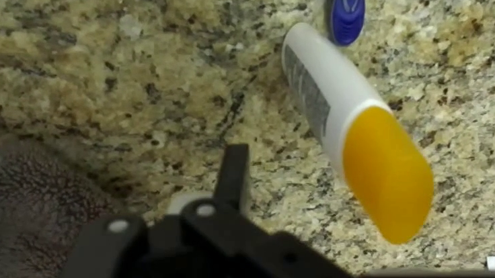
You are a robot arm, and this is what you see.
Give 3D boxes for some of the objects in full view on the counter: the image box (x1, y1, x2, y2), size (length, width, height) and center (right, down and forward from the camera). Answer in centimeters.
- white bottle: [282, 23, 434, 244], [2.9, 2.7, 11.6], [3.7, -1.5, 19.2] cm

